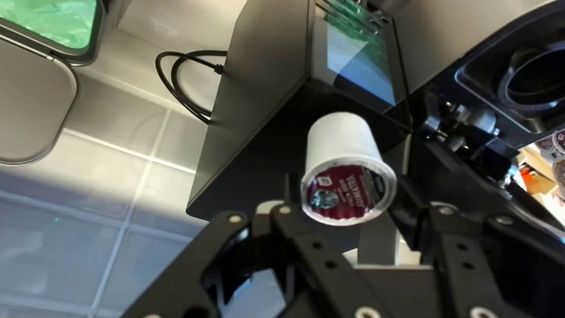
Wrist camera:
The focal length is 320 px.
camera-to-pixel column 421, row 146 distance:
8 inches
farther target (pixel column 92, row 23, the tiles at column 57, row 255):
the tiles at column 57, row 255
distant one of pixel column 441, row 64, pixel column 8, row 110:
pixel column 8, row 110
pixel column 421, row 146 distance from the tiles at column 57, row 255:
15 inches
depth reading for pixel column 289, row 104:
7 inches
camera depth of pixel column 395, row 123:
8 inches
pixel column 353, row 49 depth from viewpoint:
8 inches
